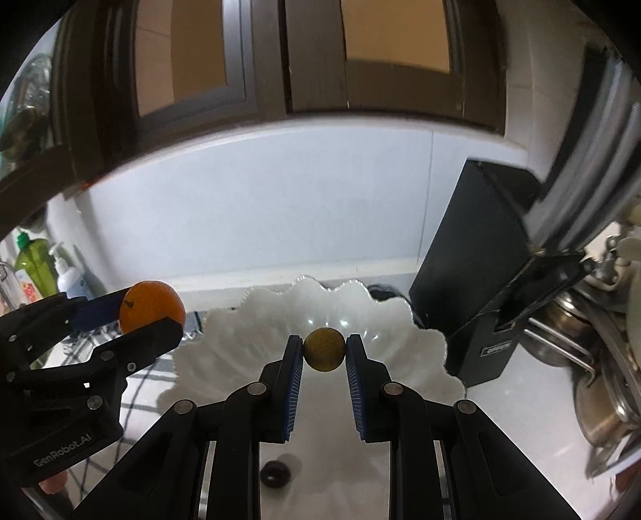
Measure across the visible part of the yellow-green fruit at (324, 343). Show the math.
True size ≈ 2.2 cm
Edges: (324, 327), (324, 371)
Size in the image = 371 − 327 = 44 px
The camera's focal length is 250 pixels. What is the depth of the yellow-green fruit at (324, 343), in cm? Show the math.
Distance from the camera = focal length × true size / size in the image = 250 × 2.2 / 44 = 12.5 cm
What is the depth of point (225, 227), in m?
0.308
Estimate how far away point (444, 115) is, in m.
0.282
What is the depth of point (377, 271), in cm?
35.4
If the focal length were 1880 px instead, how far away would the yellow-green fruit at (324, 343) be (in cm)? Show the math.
Distance from the camera = focal length × true size / size in the image = 1880 × 2.2 / 44 = 94.0 cm
